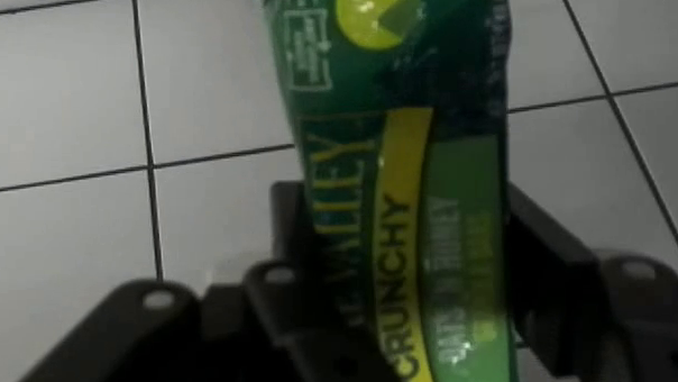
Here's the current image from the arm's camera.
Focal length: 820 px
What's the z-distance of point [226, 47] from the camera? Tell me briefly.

I'd estimate 75.5 cm.

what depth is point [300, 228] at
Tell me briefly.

Approximately 14.4 cm.

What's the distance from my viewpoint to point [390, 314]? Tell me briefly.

It's roughly 14.8 cm from the lens.

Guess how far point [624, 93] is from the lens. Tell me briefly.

It's 74.3 cm away.

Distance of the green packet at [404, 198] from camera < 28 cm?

yes

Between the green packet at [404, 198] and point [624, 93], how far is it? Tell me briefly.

Around 65.1 cm, point to point.

